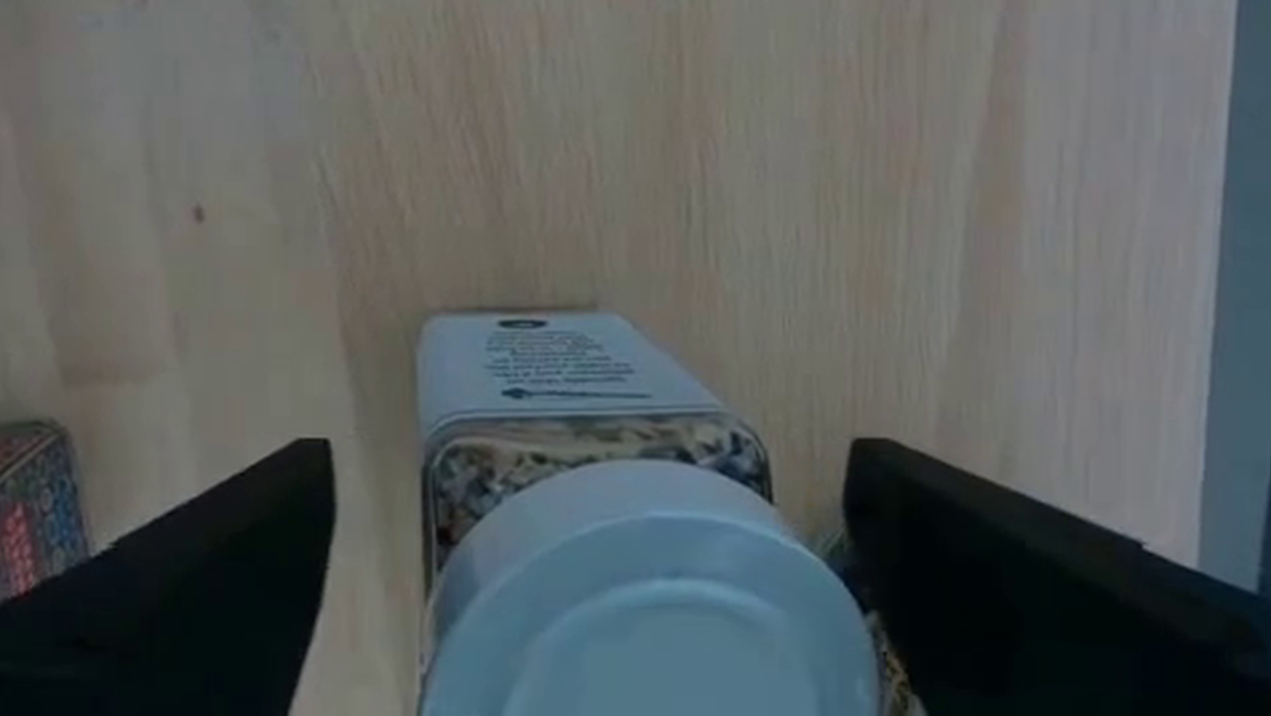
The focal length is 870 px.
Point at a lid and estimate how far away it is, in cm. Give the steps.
Pixel: (652, 671)
Edges: (433, 631), (866, 631)
Size in pixels = 866 - 433 = 433 px
True size: about 4.0 cm
Distance from the camera = focal length * true size / size in pixels = 870 * 4.0 / 433 = 8.0 cm
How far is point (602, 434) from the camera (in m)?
0.105
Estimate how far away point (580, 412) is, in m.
0.110
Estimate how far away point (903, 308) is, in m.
0.189
